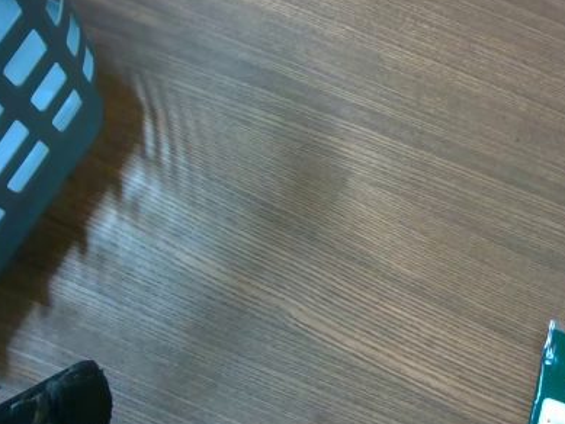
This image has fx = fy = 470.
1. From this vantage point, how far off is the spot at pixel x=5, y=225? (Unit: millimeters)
259 mm
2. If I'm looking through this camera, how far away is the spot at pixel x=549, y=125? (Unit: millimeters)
302 mm
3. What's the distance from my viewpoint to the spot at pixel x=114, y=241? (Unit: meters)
0.292 m
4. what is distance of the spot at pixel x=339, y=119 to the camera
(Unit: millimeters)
310 mm
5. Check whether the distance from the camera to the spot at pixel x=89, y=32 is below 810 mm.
yes
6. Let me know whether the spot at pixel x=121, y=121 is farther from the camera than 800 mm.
no
